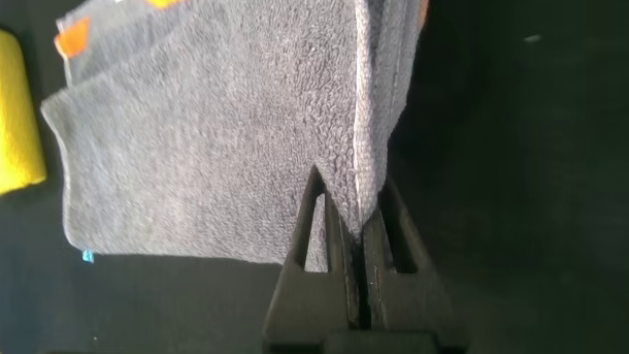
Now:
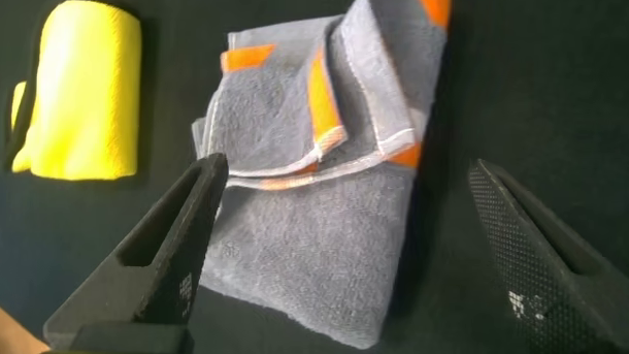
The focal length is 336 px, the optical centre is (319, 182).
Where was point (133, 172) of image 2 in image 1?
[42, 178]
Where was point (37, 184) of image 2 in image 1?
out of view
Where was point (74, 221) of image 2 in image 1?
[18, 241]
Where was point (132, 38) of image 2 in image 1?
[7, 52]
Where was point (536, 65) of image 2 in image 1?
out of view
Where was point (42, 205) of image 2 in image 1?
out of view
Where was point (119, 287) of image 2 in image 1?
on the gripper
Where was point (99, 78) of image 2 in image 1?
out of view
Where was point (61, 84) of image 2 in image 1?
out of view
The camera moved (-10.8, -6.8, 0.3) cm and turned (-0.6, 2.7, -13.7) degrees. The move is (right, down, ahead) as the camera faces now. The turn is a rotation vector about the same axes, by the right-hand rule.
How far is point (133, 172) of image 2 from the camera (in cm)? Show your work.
Same point in image 1: (42, 178)
Lens distortion: small
With the camera's turn undone = (42, 178) rotated by (0.6, -2.7, 13.7) degrees = (24, 104)
Disparity in x = 24 - 133 = -109 px
Pixels from centre = 24 - 319 = -295 px
Depth = (focal length · move right - pixels from centre · move ahead) / disparity = (336 · (-10.8) - (-295) · 0.3) / (-109) = (-3628.8 - (-88.5)) / (-109) = -3540.3 / (-109) = 32.5 cm
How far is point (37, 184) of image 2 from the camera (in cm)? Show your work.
Same point in image 1: out of view, so can't triangulate
Depth ≈ 40.9 cm
